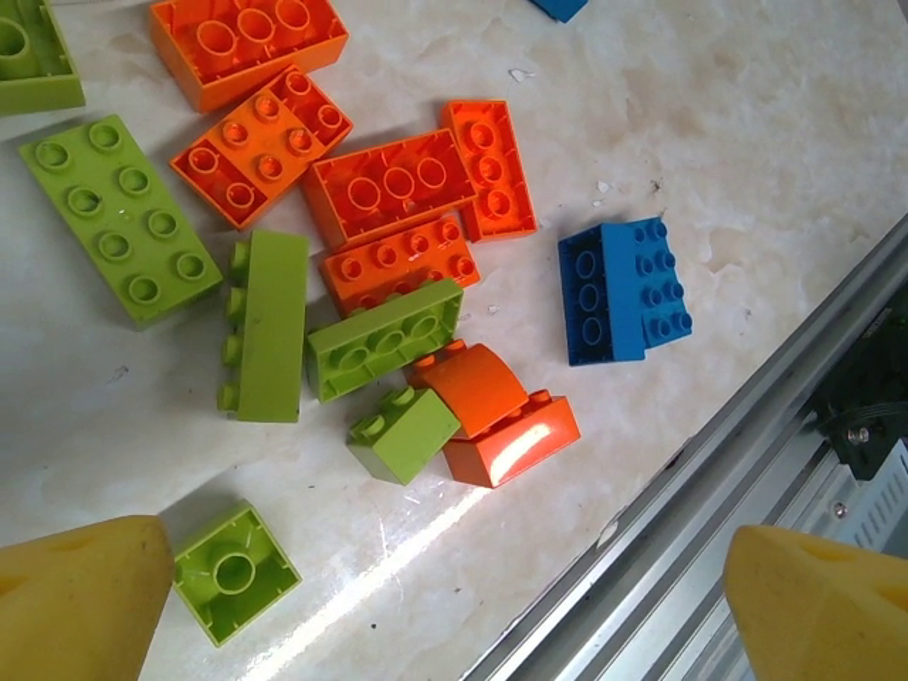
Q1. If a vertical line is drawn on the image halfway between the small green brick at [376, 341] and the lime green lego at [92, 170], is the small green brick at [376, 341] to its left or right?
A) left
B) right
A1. B

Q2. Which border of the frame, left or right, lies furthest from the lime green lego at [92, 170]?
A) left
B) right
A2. B

